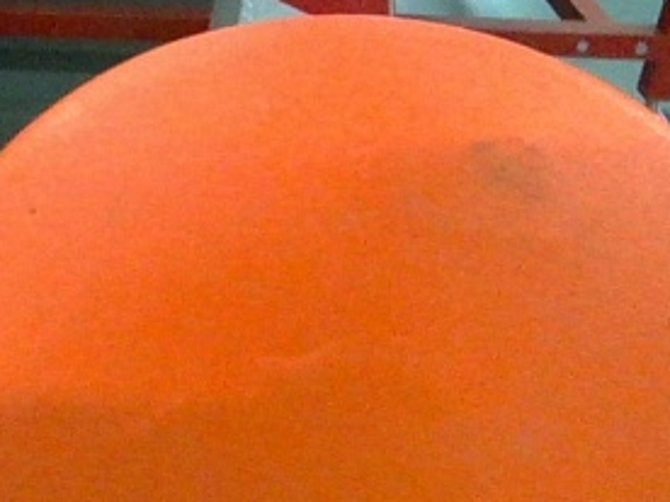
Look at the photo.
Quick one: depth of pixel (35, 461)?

Pixel (35, 461) sits about 3 in away.

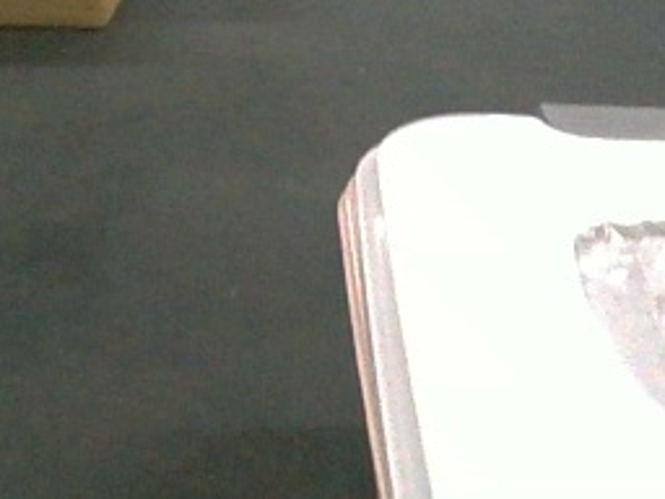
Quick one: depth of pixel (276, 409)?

Pixel (276, 409) sits about 22 in away.

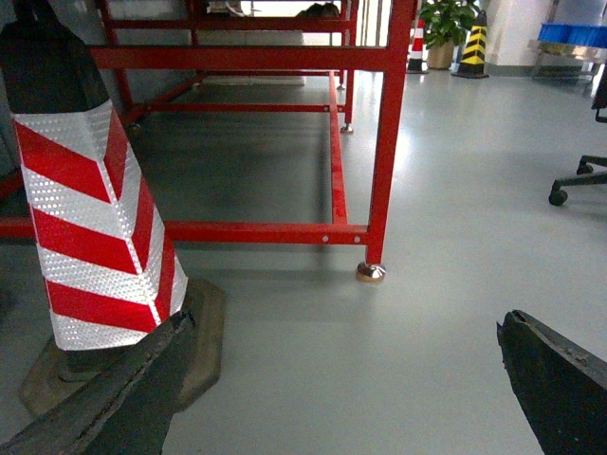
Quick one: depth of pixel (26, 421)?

Pixel (26, 421) sits about 27 in away.

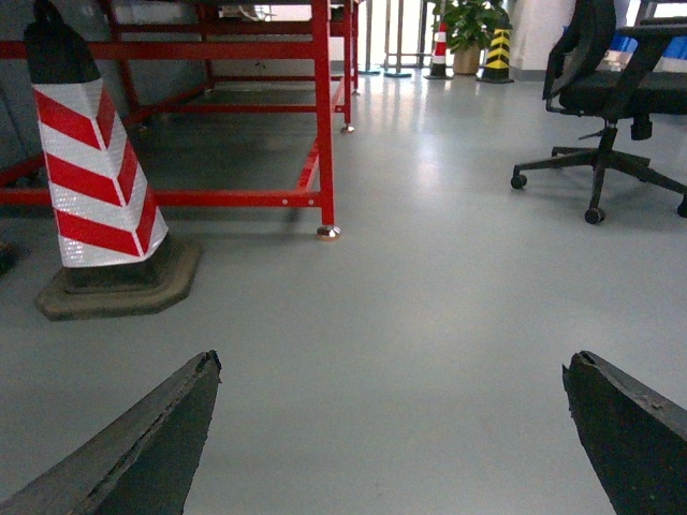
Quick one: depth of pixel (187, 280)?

Pixel (187, 280) sits about 45 in away.

